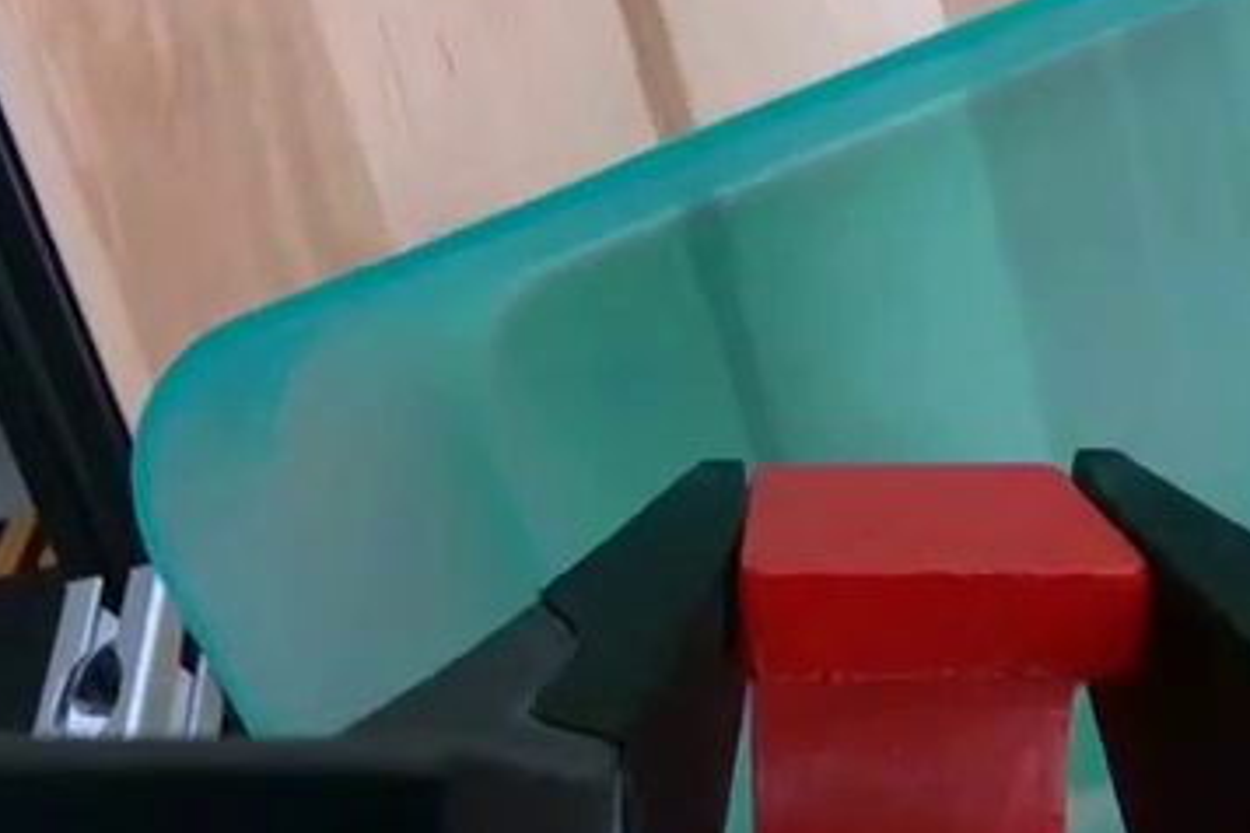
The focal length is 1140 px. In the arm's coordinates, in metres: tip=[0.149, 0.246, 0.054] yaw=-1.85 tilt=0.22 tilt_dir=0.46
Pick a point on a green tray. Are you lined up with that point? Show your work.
Green tray: at (1052, 274)
Spot straight below the gripper: (898, 504)
Offset right in the picture ≈ 0.018 m
Offset up in the picture ≈ 0.013 m
Picture right, in the arm's axes = (cos(yaw), sin(yaw)) = (cos(-1.85), sin(-1.85)) = (-0.276, -0.961)
Picture up, in the arm's axes = (-sin(yaw), cos(yaw)) = (0.961, -0.276)
Move = offset right * picture right + offset up * picture up = 0.018 * (-0.276, -0.961) + 0.013 * (0.961, -0.276) = (0.008, -0.021) m
Goal = tip + move = (0.149, 0.246) + (0.008, -0.021) = (0.157, 0.225) m
Length of the move = sqrt(0.008^2 + (-0.021)^2) = 0.022 m
Lined up (within 0.02 m)? 0.022 >= 0.02, so no
